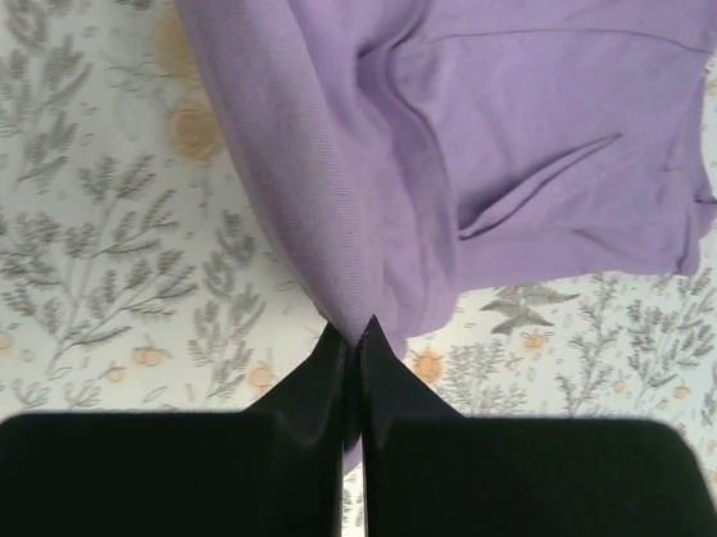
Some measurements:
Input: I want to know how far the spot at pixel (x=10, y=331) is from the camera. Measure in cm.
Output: 24.3
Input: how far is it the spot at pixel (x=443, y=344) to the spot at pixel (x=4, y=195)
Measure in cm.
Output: 25.0
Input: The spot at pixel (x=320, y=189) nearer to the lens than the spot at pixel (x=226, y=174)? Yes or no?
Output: Yes
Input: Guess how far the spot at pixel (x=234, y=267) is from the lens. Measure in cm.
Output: 27.0
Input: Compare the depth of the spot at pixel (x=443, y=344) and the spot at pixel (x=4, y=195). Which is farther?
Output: spot at pixel (x=443, y=344)
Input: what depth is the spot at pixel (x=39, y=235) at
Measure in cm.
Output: 23.7
